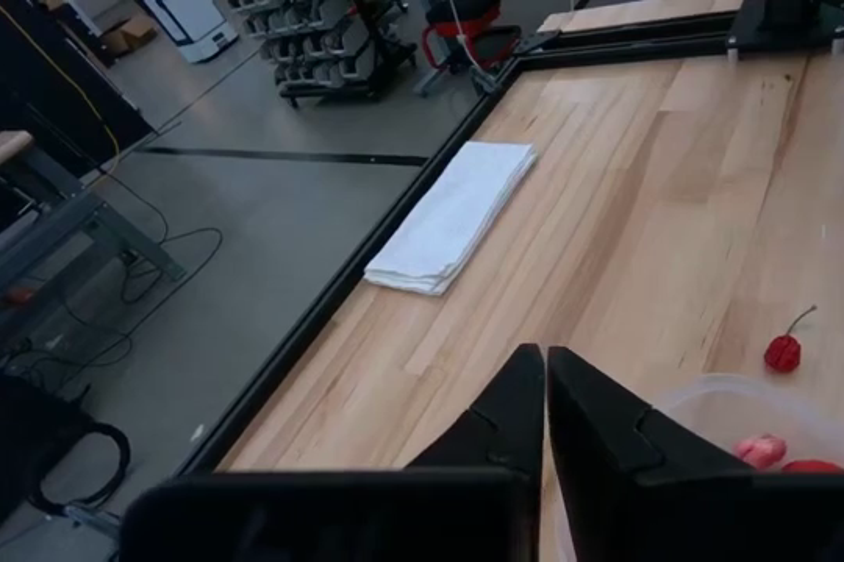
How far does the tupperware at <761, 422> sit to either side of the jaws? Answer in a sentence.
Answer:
The lateral shift required before the jaws line up with the tupperware at <761, 422> is 16.7 cm to the right.
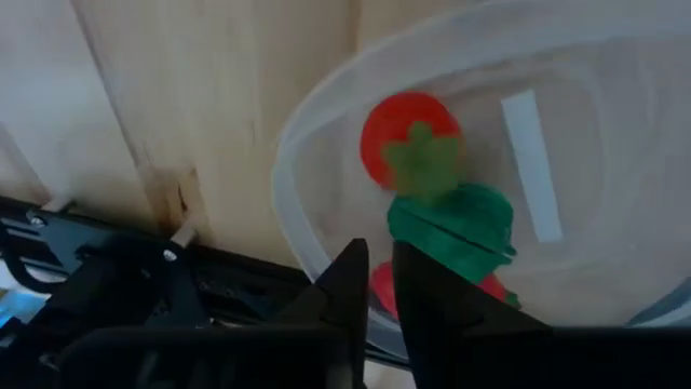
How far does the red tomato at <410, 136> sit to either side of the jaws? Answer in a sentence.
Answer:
The lateral shift required before the jaws line up with the red tomato at <410, 136> is 1.5 cm to the right.
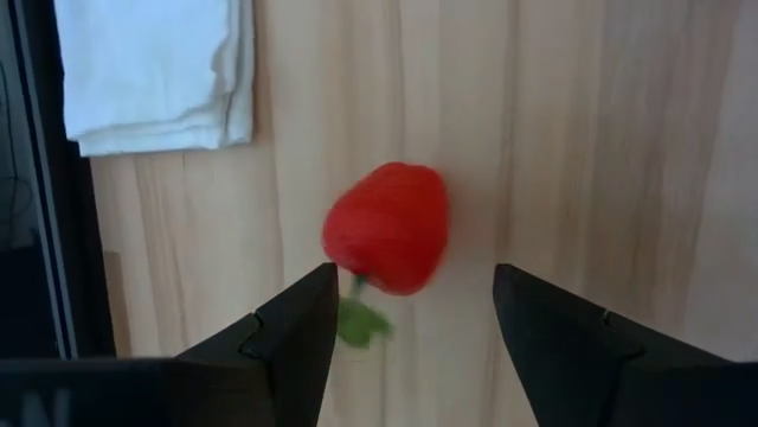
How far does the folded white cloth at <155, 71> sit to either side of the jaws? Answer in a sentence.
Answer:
The lateral shift required before the jaws line up with the folded white cloth at <155, 71> is 11.3 cm to the left.
